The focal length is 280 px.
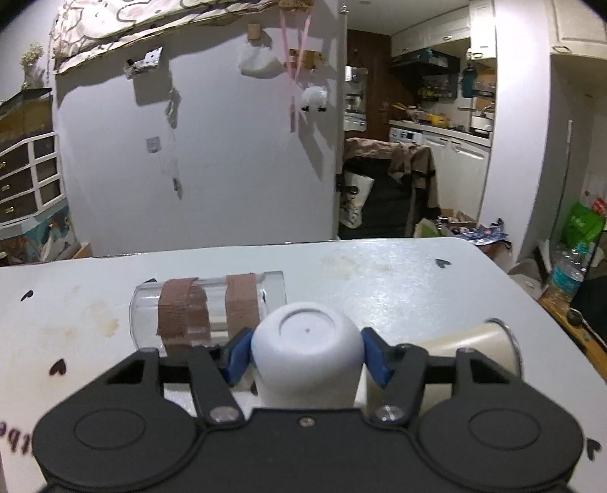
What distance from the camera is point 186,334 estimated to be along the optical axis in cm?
18.9

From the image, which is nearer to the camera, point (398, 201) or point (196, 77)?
point (196, 77)

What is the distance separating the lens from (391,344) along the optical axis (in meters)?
0.258

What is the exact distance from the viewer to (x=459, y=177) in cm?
176.6

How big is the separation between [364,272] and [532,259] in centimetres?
147.7

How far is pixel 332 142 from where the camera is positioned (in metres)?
0.935

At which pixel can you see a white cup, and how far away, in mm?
[306, 353], 106 mm

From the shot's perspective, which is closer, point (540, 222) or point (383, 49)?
point (540, 222)

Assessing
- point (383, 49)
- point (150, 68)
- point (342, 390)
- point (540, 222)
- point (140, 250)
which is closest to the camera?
point (342, 390)

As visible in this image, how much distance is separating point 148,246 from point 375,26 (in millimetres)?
2896

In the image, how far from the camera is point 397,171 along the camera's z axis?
1.079 m

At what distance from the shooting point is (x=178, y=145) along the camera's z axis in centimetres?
85.9

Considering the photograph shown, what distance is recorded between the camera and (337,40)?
74.0cm

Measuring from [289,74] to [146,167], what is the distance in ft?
2.002

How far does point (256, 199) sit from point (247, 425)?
1009 mm

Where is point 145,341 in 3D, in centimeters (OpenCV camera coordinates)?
(-12.7, 6.0, 18.5)

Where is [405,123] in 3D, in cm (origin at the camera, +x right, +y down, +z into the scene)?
(93.8, -138.0, 242.1)

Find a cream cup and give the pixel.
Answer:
(482, 347)

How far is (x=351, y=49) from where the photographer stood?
2.378 m
